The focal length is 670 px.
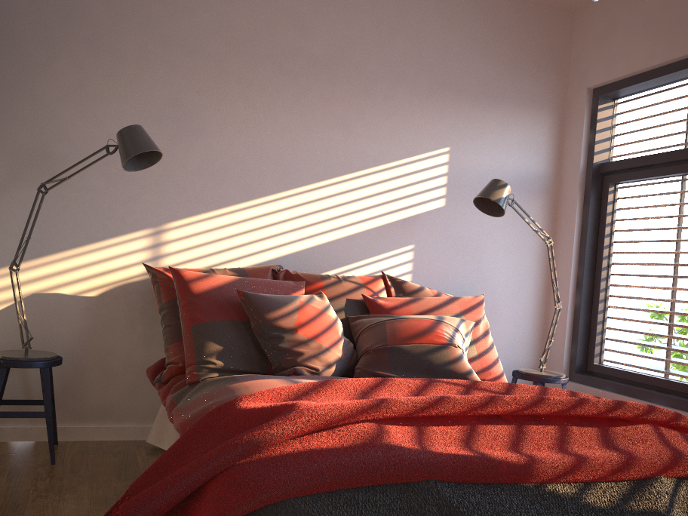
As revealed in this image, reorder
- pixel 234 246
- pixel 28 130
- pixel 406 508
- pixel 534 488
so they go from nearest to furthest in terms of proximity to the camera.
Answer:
pixel 406 508 → pixel 534 488 → pixel 28 130 → pixel 234 246

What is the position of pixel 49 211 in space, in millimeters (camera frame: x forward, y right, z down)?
(3477, -1540, -242)

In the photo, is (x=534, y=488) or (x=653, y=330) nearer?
(x=534, y=488)

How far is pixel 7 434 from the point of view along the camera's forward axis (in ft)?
11.1

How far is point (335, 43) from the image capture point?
13.3ft

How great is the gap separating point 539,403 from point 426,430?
16.2 inches

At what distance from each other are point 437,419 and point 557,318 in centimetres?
229

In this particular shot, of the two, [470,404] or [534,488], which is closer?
[534,488]

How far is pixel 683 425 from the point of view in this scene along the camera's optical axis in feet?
7.86

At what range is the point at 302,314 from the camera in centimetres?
318

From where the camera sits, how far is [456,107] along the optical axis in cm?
434

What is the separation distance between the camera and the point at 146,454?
337 centimetres

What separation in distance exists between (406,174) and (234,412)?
2.43 meters

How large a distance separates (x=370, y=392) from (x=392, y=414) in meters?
0.34

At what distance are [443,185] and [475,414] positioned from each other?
243 cm

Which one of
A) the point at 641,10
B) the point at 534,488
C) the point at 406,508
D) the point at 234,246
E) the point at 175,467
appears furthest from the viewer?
the point at 641,10

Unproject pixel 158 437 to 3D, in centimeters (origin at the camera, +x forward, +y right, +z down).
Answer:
(344, -97, 94)

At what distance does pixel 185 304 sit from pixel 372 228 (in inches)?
55.9

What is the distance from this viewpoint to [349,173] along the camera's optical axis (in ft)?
13.4

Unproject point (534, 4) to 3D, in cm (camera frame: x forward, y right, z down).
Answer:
(455, 127, -168)

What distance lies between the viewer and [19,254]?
3.23 meters

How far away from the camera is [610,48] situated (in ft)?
14.1

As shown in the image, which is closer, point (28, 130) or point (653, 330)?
point (28, 130)
